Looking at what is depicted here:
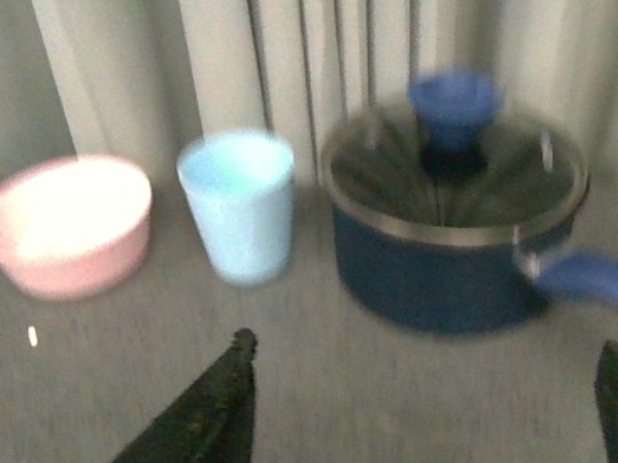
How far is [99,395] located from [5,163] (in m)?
0.28

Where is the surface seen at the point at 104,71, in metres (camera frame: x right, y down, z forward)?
(-0.155, -0.123, 0.519)

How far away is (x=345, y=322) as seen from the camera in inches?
17.41

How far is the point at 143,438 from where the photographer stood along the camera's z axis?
79 millimetres

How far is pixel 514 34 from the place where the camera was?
50.2 cm

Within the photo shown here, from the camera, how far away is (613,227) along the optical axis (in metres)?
0.51

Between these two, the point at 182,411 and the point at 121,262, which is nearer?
the point at 182,411

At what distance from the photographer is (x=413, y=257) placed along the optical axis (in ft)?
1.25

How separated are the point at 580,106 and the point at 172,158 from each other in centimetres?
35.3

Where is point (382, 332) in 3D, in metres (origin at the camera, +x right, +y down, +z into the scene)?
(0.048, 0.066, 0.433)

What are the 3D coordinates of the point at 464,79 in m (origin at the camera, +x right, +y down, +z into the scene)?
(0.101, -0.099, 0.426)

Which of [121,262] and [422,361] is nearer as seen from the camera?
[422,361]

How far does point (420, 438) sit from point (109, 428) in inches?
6.88

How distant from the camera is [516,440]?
35.9 centimetres

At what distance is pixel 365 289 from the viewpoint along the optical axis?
433 mm

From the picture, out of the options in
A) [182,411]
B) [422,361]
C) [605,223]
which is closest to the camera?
[182,411]

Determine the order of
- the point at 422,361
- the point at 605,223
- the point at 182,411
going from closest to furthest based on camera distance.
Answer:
the point at 182,411 < the point at 422,361 < the point at 605,223

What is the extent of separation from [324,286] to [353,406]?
0.11 m

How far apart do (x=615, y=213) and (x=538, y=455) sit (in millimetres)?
250

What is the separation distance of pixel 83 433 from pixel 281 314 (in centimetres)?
13.8

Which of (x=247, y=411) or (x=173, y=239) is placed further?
(x=173, y=239)

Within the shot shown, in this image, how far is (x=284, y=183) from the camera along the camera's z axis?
0.44m

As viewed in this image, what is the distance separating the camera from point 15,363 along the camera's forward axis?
0.43m
